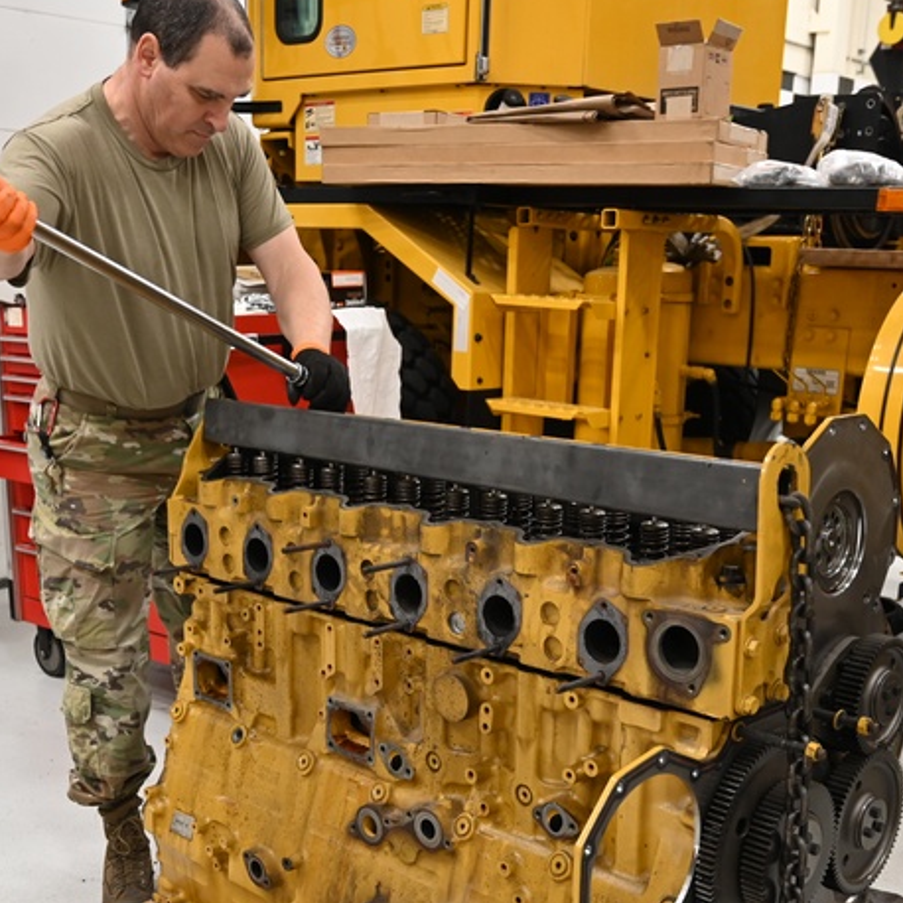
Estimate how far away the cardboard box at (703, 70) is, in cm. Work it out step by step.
Edge pixels: (696, 19), (696, 118)
True span ≈ 29.2 cm
Span in the image = 118 - 19 = 99 px
Focal length ≈ 1320 px
Distance = focal length * true span / span in the image = 1320 * 29.2 / 99 = 389.3 cm
